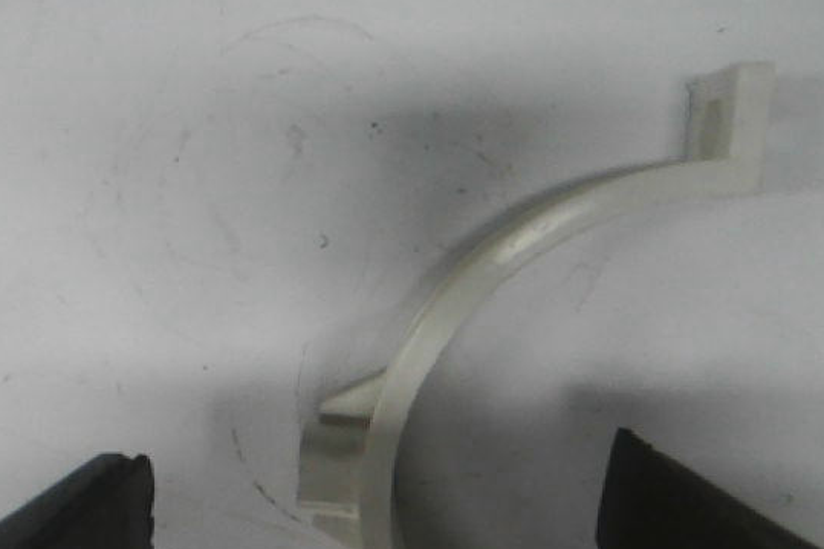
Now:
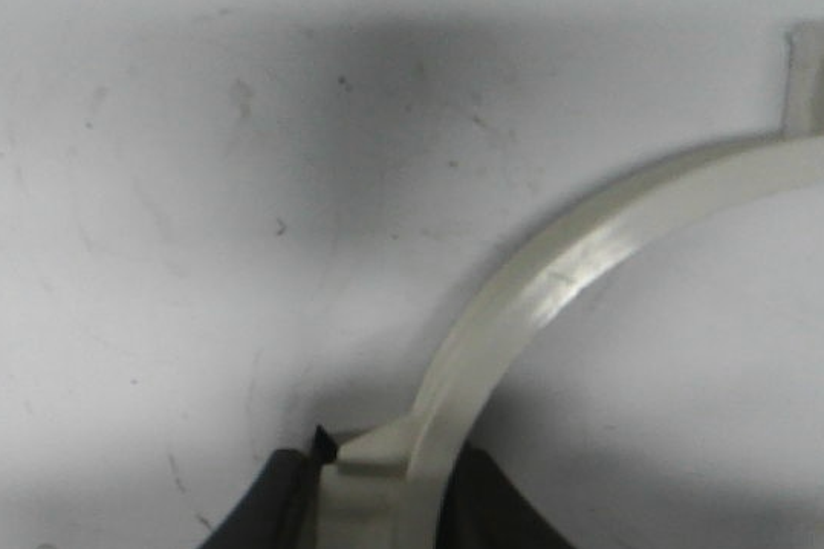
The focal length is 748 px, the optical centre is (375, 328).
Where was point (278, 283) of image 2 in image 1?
[322, 287]
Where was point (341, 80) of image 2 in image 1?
[374, 125]
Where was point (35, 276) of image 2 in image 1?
[129, 280]
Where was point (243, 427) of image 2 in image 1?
[291, 405]
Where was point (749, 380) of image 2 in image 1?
[711, 368]
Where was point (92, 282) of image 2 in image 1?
[173, 285]
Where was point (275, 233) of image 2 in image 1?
[320, 246]
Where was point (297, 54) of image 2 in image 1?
[339, 105]
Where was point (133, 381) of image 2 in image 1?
[203, 367]
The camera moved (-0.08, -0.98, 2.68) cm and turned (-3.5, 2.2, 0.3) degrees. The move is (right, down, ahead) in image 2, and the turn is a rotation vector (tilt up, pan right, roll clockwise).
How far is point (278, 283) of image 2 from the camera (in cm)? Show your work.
Same point in image 1: (322, 287)
Lens distortion: small
With the camera's turn undone = (322, 287) rotated by (3.5, -2.2, -0.3) degrees = (292, 241)
Shift in y = 241 - 283 = -42 px
Pixels from centre = 241 - 328 = -87 px
Depth = (focal length × move down - pixels from centre × move ahead) / shift = (748 × (-0.98) - (-87) × 2.68) / (-42) = (-733.04 - (-233.16)) / (-42) = -499.88 / (-42) = 11.9 cm
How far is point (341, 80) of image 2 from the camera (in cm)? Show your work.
Same point in image 1: (374, 125)
Lens distortion: small
With the camera's turn undone = (374, 125) rotated by (3.5, -2.2, -0.3) degrees = (344, 75)
Shift in y = 75 - 80 = -5 px, too small to triangulate
Depth by eye ≈ 11.3 cm
